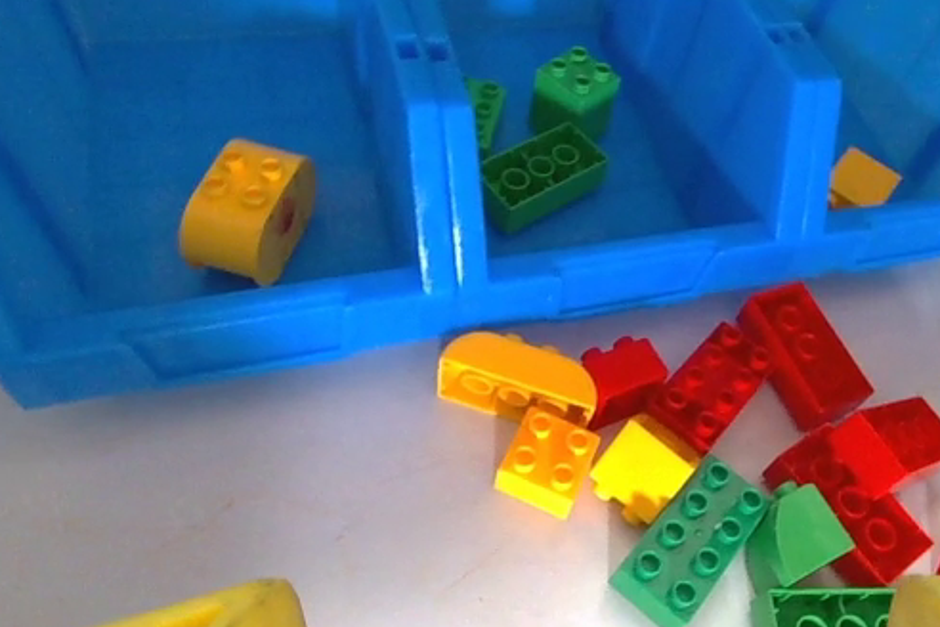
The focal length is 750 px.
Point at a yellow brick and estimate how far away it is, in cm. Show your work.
Pixel: (551, 454)
Edge pixels: (529, 501), (566, 422)
Size in pixels = √((566 − 529)² + (501 − 422)²) = 87 px
Actual size ≈ 3.4 cm
Distance = focal length × actual size ÷ size in pixels = 750 × 3.4 ÷ 87 = 29.3 cm
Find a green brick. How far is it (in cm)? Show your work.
Pixel: (686, 549)
Edge pixels: (642, 609), (742, 478)
Size in pixels = √((742 − 642)² + (609 − 478)²) = 165 px
Actual size ≈ 6.5 cm
Distance = focal length × actual size ÷ size in pixels = 750 × 6.5 ÷ 165 = 29.5 cm
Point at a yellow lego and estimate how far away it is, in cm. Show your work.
Pixel: (249, 209)
Edge pixels: (231, 272), (265, 148)
Size in pixels = √((265 − 231)² + (272 − 148)²) = 129 px
Actual size ≈ 5.5 cm
Distance = focal length × actual size ÷ size in pixels = 750 × 5.5 ÷ 129 = 32.0 cm
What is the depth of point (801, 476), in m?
0.30
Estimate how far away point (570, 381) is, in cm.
29.8
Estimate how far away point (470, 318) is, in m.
0.30
